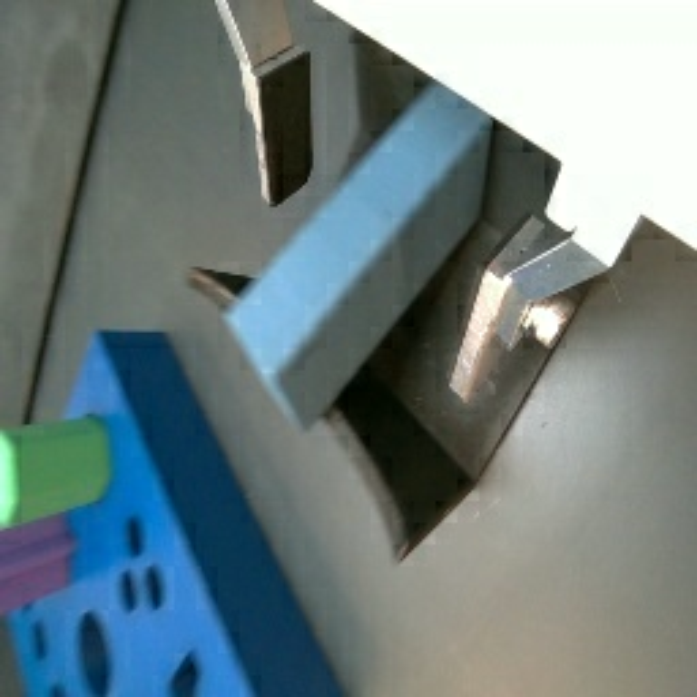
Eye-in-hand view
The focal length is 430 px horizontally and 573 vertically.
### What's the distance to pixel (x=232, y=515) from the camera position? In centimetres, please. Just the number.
25.2

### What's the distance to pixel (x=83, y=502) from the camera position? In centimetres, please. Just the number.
26.0

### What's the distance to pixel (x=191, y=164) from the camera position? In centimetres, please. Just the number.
29.5

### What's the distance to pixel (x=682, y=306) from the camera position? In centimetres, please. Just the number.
14.9

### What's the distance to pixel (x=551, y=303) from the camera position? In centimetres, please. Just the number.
16.5

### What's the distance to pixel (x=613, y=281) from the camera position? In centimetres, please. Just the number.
16.0

